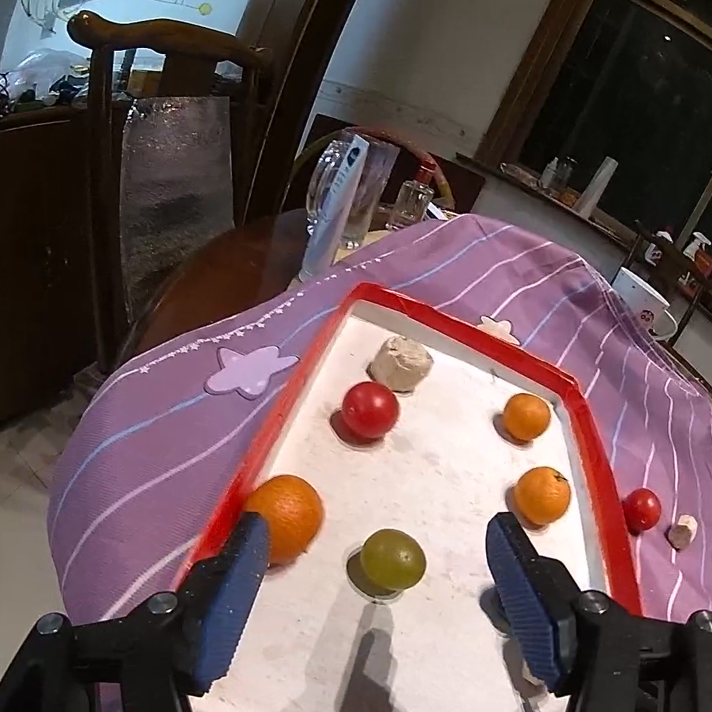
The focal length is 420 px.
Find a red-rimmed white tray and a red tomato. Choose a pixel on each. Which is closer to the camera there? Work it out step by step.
Red-rimmed white tray: pixel (591, 429), depth ≈ 28.4 cm
Red tomato: pixel (370, 412), depth ≈ 21.7 cm
Depths: 21.7 < 28.4
Closer to the camera: red tomato
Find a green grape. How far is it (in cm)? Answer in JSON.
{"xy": [392, 559], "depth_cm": 15.8}
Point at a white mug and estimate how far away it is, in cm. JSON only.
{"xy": [640, 303], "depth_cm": 53.4}
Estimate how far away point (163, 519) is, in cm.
17.8
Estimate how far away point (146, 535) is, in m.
0.169
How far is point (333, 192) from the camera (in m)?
0.352
